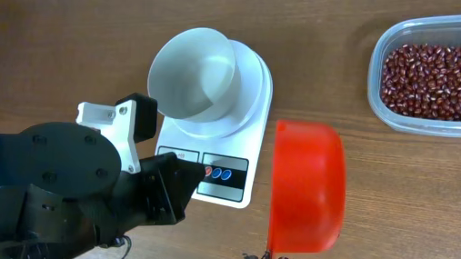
* **the orange scoop width estimate:** 2.4 cm
* **the orange scoop measured length:** 4.6 cm
* **the orange scoop z-depth:** 9.4 cm
* **the scale depth:** 39.2 cm
